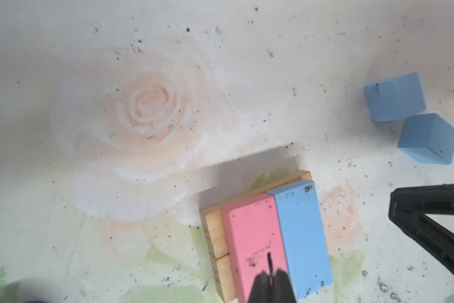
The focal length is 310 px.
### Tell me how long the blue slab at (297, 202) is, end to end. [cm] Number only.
6.3

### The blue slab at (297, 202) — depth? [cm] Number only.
18.3

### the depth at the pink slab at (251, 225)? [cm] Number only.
17.0

